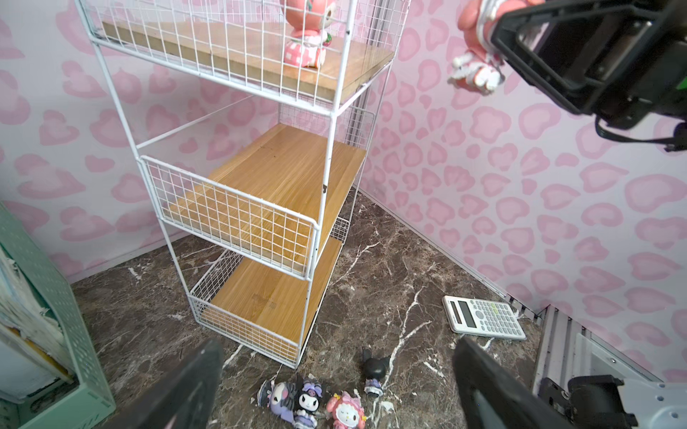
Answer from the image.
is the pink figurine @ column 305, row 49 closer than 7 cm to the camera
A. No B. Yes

A

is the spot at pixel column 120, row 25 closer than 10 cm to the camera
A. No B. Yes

A

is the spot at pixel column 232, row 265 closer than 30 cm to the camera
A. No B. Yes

A

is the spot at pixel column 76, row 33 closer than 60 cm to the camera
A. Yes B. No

A

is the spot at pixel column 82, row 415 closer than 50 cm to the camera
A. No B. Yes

B

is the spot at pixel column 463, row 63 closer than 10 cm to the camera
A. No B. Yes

A

